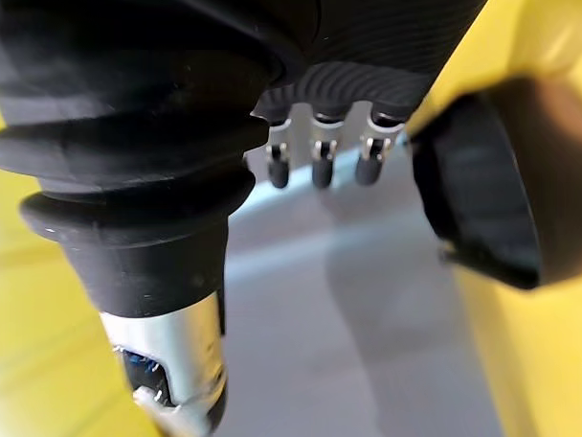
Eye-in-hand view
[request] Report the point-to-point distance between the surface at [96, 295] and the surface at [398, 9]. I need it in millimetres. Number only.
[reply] 103
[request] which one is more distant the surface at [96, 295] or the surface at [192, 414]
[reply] surface at [192, 414]
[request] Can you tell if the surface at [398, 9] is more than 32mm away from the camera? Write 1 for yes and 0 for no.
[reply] 1
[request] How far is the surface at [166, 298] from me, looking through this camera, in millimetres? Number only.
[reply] 71
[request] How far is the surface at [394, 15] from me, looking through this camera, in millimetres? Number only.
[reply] 76
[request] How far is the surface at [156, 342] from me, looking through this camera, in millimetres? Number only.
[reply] 76
